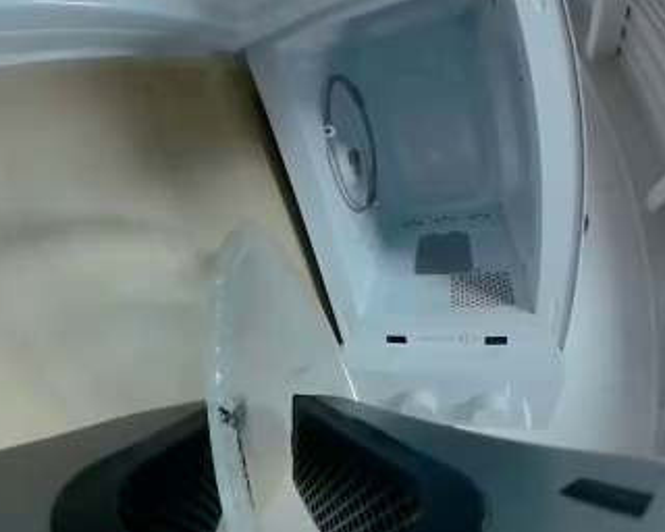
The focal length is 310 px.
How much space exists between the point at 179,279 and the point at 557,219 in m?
0.284

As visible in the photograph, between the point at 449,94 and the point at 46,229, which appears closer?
the point at 46,229

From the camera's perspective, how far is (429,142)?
0.463m

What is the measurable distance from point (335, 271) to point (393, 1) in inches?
9.62

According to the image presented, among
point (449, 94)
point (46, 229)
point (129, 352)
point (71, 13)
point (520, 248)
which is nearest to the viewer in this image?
point (71, 13)

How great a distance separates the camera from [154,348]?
0.537 ft

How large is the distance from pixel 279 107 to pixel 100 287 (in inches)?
7.95

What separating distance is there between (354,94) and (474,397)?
1.322 ft

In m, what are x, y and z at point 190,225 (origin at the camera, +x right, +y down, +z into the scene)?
(-0.094, -0.027, 0.193)

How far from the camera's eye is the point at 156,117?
0.542 ft

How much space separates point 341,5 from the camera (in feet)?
0.590

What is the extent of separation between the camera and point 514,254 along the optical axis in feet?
1.223

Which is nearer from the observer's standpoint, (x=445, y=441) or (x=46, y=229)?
(x=445, y=441)

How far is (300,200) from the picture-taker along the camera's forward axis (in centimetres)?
29.2

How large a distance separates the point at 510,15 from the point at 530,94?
2.29 inches

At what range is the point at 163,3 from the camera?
0.347 ft

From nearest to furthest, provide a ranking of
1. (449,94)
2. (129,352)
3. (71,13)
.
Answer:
(71,13) → (129,352) → (449,94)

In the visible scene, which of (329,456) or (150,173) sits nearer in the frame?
(329,456)

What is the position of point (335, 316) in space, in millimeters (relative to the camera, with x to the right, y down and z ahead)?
(4, 61, 375)

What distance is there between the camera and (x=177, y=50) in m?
0.161

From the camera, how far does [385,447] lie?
0.238ft

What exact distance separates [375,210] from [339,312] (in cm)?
17.2

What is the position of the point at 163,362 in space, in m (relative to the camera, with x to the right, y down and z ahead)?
(-0.100, 0.061, 0.168)
